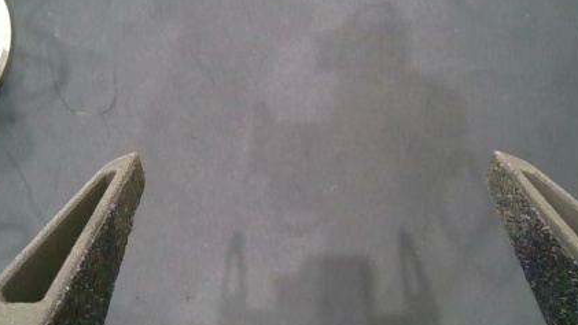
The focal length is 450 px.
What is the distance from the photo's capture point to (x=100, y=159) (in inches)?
11.80

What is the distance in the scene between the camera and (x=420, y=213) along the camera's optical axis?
0.920ft

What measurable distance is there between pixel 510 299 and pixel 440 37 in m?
0.17

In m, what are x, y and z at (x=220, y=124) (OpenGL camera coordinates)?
(-0.046, 0.025, -0.300)

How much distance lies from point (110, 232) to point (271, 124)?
0.20 meters

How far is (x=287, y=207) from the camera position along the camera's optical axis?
286 mm

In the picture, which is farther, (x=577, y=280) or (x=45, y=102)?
(x=45, y=102)

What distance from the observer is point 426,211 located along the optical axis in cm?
28.1

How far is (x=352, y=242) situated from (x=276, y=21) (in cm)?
15.9

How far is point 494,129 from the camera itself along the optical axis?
0.29 m

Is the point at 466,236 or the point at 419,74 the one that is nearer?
the point at 466,236

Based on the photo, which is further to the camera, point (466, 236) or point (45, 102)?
point (45, 102)

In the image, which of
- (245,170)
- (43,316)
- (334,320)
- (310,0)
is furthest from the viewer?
(310,0)

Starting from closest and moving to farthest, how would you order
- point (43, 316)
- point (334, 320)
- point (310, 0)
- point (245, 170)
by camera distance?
point (43, 316) → point (334, 320) → point (245, 170) → point (310, 0)

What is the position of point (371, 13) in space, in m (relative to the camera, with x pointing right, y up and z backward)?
(0.055, 0.101, -0.310)

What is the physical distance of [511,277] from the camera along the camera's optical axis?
10.61 inches

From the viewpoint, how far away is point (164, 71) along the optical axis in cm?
31.0

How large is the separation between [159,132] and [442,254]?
20.0cm

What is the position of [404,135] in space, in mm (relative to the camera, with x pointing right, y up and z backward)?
(74, 17, -291)

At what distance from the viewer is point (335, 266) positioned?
0.28 m

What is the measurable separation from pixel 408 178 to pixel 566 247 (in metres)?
0.20

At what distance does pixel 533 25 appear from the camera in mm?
301

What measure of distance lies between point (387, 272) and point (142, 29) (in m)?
0.24
